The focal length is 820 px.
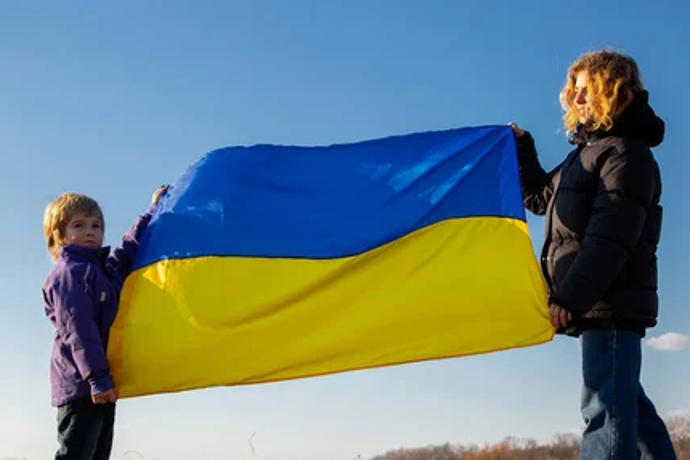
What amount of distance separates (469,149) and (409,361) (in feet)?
5.61

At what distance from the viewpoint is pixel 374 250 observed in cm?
552

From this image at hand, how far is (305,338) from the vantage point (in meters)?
5.19

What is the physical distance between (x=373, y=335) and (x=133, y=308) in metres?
1.53

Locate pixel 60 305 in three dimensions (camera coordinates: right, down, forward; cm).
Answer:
(-173, 46, 502)

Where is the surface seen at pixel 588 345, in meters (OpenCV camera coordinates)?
(1.35, 0.64, 4.53)

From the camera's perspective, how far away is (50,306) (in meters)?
5.21

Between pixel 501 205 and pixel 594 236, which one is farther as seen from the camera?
pixel 501 205

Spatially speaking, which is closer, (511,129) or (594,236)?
(594,236)

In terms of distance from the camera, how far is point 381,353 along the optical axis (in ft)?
16.8

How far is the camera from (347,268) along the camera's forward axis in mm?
5476

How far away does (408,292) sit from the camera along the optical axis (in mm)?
5297

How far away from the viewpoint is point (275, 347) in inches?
203

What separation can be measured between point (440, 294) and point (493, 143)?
130cm

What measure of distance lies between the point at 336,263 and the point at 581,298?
172 cm

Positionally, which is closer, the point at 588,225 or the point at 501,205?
the point at 588,225

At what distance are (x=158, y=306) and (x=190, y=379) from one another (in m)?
0.52

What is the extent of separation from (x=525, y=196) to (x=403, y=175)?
88 centimetres

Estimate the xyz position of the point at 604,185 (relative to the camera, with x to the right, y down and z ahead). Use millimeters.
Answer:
(1472, -255, 4633)

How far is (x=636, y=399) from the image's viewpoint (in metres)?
4.41

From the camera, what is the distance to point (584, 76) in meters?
5.00
